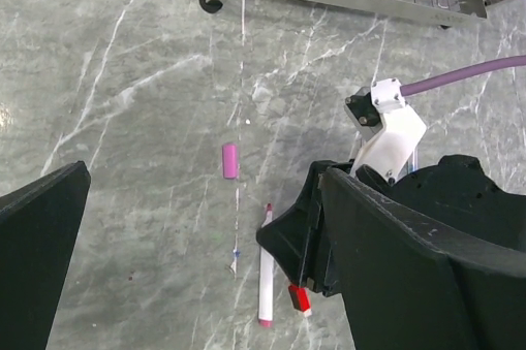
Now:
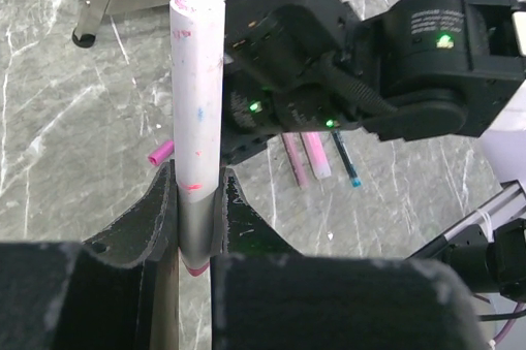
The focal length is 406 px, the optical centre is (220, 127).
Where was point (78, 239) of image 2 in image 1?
[130, 207]
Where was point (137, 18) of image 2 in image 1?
[269, 0]
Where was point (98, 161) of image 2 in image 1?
[178, 135]
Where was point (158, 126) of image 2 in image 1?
[247, 122]
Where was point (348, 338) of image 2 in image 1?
on the gripper
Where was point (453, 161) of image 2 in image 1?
hidden
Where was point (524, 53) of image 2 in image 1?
out of view
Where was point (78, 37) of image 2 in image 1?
out of view
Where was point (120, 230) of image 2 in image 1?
on the gripper
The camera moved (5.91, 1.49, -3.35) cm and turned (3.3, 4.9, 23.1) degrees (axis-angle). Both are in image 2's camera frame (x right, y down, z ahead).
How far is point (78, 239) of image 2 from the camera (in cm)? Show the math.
Match in image 1: (130, 207)
Lens distortion: small
Corrected for the turn = (130, 207) rotated by (-3.3, -4.9, -23.1) degrees = (137, 270)
Shift in x = 137 - 78 = 59 px
Pixels from centre = 137 - 220 = -83 px
Depth = (focal length * move right - pixels from centre * move ahead) / shift = (406 * 5.91 - (-83) * (-3.35)) / 59 = (2399.46 - 278.05) / 59 = 2121.41 / 59 = 36.0 cm
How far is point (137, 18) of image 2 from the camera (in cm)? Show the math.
Match in image 1: (269, 0)
Lens distortion: small
Corrected for the turn = (269, 0) rotated by (-3.3, -4.9, -23.1) degrees = (186, 23)
Shift in x = 186 - 137 = 49 px
Pixels from centre = 186 - 220 = -34 px
Depth = (focal length * move right - pixels from centre * move ahead) / shift = (406 * 5.91 - (-34) * (-3.35)) / 49 = (2399.46 - 113.9) / 49 = 2285.56 / 49 = 46.6 cm
